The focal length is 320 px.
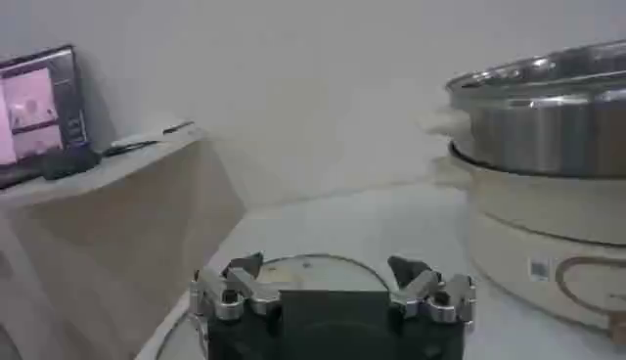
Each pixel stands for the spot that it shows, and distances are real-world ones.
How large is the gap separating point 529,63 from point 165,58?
0.684 m

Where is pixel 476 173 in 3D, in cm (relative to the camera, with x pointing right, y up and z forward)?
(17.2, 0.7, 33.4)

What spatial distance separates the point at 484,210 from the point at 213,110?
0.595 m

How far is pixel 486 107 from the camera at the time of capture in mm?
296

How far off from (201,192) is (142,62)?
32.7 centimetres

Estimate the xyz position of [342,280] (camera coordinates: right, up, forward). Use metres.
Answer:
(0.043, -0.134, 0.433)

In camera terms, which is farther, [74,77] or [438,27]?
[74,77]

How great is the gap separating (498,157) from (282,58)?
1.634 ft

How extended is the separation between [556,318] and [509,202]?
0.115m

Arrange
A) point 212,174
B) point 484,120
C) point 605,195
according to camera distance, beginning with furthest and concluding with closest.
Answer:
point 212,174, point 484,120, point 605,195

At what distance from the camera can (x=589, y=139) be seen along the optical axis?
0.789 ft

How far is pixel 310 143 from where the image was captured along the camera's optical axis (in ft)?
2.395

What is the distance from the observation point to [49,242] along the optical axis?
936 millimetres

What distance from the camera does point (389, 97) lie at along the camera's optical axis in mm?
669

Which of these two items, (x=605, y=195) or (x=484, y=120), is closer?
(x=605, y=195)

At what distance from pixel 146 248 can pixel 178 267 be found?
0.104m

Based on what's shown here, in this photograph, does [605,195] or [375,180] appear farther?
[375,180]

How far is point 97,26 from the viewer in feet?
2.317

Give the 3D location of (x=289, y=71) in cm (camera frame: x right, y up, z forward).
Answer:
(-4.6, 22.9, 68.1)

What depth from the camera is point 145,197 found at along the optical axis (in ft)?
2.747

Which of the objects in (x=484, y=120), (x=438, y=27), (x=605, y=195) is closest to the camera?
(x=605, y=195)

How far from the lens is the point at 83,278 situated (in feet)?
3.179

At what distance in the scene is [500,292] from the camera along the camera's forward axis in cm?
34.5
